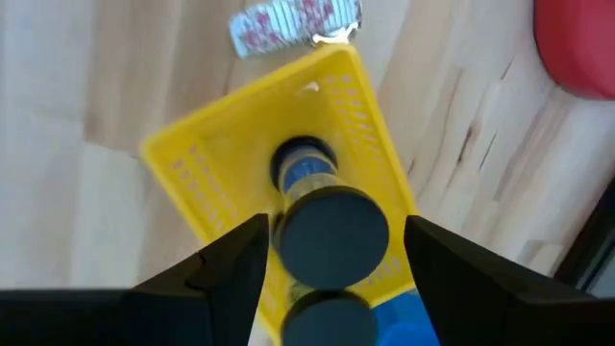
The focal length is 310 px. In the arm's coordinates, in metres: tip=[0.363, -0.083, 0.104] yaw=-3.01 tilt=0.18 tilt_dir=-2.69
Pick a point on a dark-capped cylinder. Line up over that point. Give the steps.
Dark-capped cylinder: pixel (332, 231)
Where the gripper would land: (330, 213)
Error right in the picture ≈ 0.001 m
Error up in the picture ≈ -0.007 m
Picture right, in the arm's axes = (cos(yaw), sin(yaw)) = (cos(-3.01), sin(-3.01)) = (-0.991, -0.131)
Picture up, in the arm's axes = (-sin(yaw), cos(yaw)) = (0.131, -0.991)
Move = error right × picture right + error up × picture up = 0.001 × (-0.991, -0.131) + (-0.007) × (0.131, -0.991) = (-0.002, 0.007) m
Goal = tip + move = (0.363, -0.083) + (-0.002, 0.007) = (0.361, -0.076) m
Length of the move = √((-0.002)² + 0.007²) = 0.007 m
Already lined up (within 0.02 m)? 0.007 < 0.02, so yes
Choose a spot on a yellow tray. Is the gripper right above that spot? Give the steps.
Yellow tray: pixel (192, 173)
Where the gripper would land: (330, 213)
Error right in the picture ≈ -0.064 m
Error up in the picture ≈ -0.002 m
Picture right, in the arm's axes = (cos(yaw), sin(yaw)) = (cos(-3.01), sin(-3.01)) = (-0.991, -0.131)
Picture up, in the arm's axes = (-sin(yaw), cos(yaw)) = (0.131, -0.991)
Move = error right × picture right + error up × picture up = -0.064 × (-0.991, -0.131) + (-0.002) × (0.131, -0.991) = (0.063, 0.010) m
Goal = tip + move = (0.363, -0.083) + (0.063, 0.010) = (0.426, -0.073) m
Length of the move = √(0.063² + 0.010²) = 0.064 m
Lined up (within 0.02 m)? 0.064 ≥ 0.02, so no
